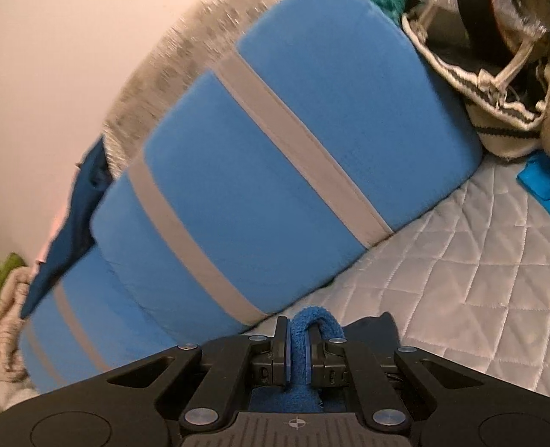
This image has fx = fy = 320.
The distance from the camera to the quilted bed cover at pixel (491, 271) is nine inches.
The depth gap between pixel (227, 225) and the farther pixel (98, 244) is four inches.
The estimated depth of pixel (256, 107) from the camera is fourteen inches.
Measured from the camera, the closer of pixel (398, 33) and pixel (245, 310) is pixel (398, 33).
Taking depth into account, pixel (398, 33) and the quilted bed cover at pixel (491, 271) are eleven inches apart.
